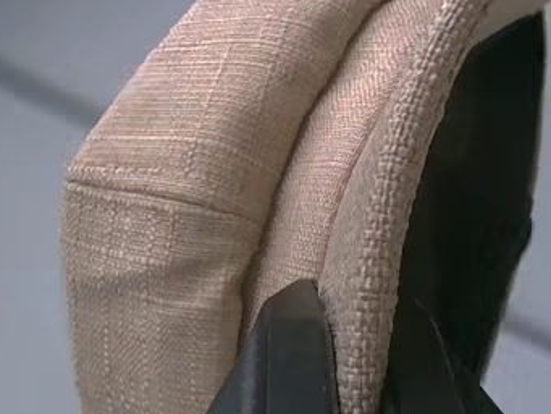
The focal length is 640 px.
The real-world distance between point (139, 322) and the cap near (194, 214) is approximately 2.2 centimetres.
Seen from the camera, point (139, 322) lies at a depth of 11.2 centimetres.
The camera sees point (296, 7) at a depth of 12.8 centimetres.
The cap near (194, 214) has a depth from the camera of 10.8 centimetres.
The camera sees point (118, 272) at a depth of 11.1 centimetres.
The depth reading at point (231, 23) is 12.6 centimetres.
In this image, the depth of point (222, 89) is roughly 11.7 centimetres.
